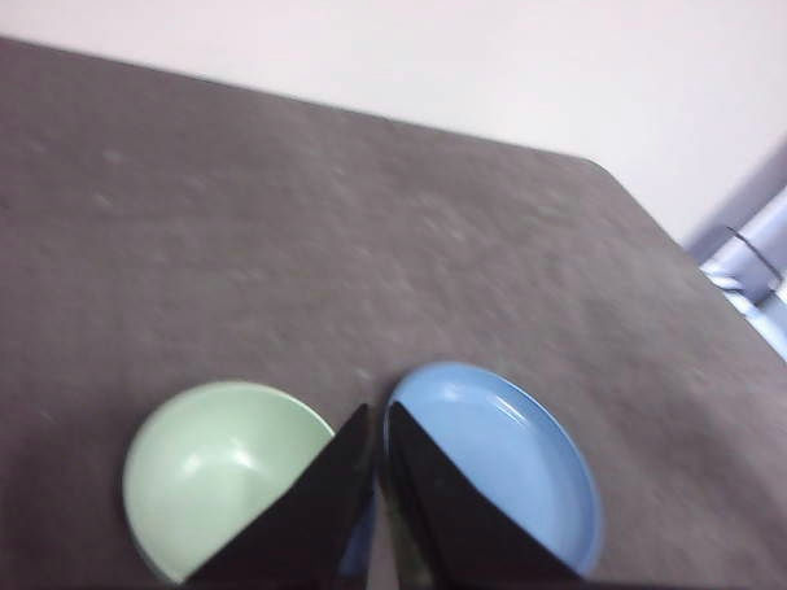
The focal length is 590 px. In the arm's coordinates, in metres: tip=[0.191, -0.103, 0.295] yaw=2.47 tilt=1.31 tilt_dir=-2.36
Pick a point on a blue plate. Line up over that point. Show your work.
Blue plate: at (494, 431)
Going straight down, the gripper lands: below the image
Error right in the image ≈ 0.225 m
Error up in the image ≈ 0.265 m
Image right, in the arm's axes = (cos(yaw), sin(yaw)) = (cos(2.47), sin(2.47)) = (-0.783, 0.622)
Image up, in the arm's axes = (-sin(yaw), cos(yaw)) = (-0.622, -0.783)
Move = error right * image right + error up * image up = 0.225 * (-0.783, 0.622) + 0.265 * (-0.622, -0.783) = (-0.341, -0.068) m
New position = tip + move = (0.191, -0.103) + (-0.341, -0.068) = (-0.150, -0.171) m
Length of the move = sqrt((-0.341)^2 + (-0.068)^2) = 0.348 m
Lined up already (within 0.02 m)? 0.348 >= 0.02, so no
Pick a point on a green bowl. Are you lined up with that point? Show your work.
Green bowl: at (223, 448)
Going straight down, the gripper lands: below the image
Error right in the image ≈ -0.008 m
Error up in the image ≈ 0.167 m
Image right, in the arm's axes = (cos(yaw), sin(yaw)) = (cos(2.47), sin(2.47)) = (-0.783, 0.622)
Image up, in the arm's axes = (-sin(yaw), cos(yaw)) = (-0.622, -0.783)
Move = error right * image right + error up * image up = -0.008 * (-0.783, 0.622) + 0.167 * (-0.622, -0.783) = (-0.098, -0.136) m
New position = tip + move = (0.191, -0.103) + (-0.098, -0.136) = (0.093, -0.239) m
Length of the move = sqrt((-0.098)^2 + (-0.136)^2) = 0.168 m
Lined up (within 0.02 m)? 0.168 >= 0.02, so no
